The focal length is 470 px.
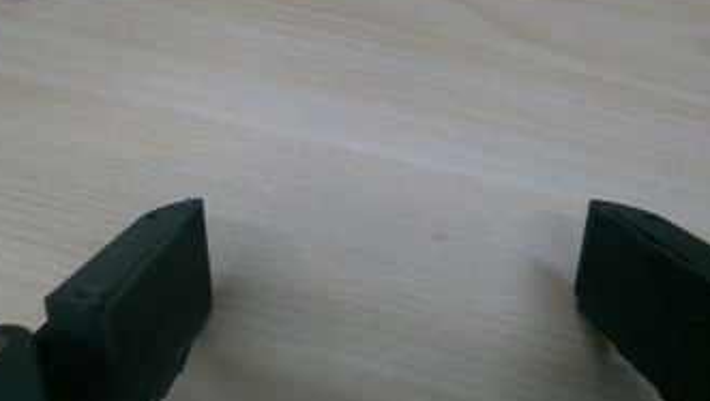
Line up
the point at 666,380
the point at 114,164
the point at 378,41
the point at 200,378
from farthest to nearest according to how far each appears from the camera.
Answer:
the point at 378,41, the point at 114,164, the point at 200,378, the point at 666,380

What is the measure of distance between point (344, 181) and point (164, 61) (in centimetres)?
6.7

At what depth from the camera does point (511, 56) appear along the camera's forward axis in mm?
137

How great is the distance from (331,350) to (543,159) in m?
0.071

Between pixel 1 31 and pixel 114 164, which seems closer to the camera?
pixel 114 164

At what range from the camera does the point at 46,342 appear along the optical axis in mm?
60

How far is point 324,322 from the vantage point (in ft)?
0.328

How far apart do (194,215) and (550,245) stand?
79 mm

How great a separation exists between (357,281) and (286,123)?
1.88 inches

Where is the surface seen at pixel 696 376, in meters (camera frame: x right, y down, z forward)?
(0.046, 0.024, 0.063)

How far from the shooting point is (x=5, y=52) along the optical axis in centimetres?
13.6

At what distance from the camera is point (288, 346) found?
3.84 inches

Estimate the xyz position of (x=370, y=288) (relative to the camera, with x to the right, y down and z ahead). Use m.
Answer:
(0.003, 0.019, 0.103)

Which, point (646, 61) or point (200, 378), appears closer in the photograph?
point (200, 378)

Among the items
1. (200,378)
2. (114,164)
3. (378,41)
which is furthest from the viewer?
(378,41)

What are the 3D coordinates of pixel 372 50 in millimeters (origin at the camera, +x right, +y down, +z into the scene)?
(5, -45, 137)

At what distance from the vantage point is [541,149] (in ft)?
0.398

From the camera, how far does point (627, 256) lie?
0.244 feet

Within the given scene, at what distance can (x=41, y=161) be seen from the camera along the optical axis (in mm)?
118

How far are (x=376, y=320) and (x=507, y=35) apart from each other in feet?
0.314

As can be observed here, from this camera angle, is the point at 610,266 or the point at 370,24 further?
the point at 370,24

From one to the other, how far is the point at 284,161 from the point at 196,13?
0.063 meters

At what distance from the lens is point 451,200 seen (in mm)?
114
